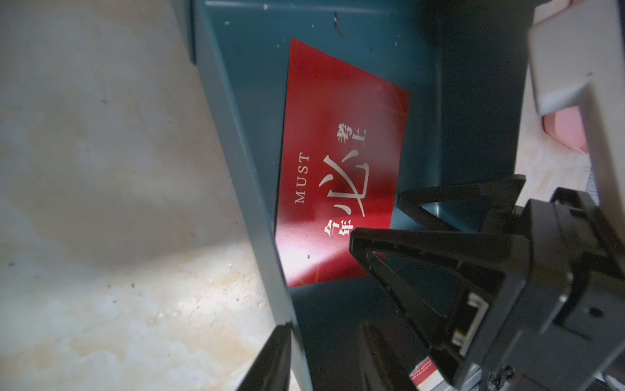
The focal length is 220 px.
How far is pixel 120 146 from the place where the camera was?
9.6 cm

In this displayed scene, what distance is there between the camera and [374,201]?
165mm

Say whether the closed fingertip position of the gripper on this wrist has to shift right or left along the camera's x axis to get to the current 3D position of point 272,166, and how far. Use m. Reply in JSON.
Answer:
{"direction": "left", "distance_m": 0.026}

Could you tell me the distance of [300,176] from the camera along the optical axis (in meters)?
0.13

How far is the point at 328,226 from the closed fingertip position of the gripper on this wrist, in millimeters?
65

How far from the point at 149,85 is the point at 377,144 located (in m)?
0.13

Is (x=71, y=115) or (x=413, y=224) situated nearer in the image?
(x=71, y=115)

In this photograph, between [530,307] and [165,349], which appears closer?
[530,307]

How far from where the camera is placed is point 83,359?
0.339 feet

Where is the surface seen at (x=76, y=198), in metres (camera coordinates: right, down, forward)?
(-0.103, -0.003, 0.093)

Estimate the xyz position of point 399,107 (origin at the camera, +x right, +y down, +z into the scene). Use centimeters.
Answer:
(6.1, -6.9, 16.5)

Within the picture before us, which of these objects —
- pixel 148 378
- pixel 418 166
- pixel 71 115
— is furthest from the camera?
pixel 418 166

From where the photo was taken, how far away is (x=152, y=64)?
97 millimetres

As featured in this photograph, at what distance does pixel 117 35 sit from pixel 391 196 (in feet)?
0.57

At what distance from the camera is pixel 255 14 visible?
0.352 ft

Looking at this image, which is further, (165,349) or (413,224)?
(413,224)

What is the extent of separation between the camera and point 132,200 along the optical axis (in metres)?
0.10

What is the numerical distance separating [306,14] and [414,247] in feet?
0.42

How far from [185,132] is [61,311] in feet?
0.30

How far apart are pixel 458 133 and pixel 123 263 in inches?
9.40

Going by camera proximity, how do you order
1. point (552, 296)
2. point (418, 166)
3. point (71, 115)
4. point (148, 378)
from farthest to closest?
point (418, 166), point (148, 378), point (71, 115), point (552, 296)

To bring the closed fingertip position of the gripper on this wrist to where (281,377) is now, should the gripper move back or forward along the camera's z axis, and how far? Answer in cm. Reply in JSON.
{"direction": "back", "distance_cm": 2.2}

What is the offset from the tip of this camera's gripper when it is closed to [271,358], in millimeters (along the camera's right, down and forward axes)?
(-15, -4, -25)

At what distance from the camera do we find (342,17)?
13.1 cm

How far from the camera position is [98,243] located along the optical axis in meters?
0.10

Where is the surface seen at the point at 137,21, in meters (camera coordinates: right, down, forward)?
(-0.076, -0.072, 0.092)

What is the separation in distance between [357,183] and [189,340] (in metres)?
0.14
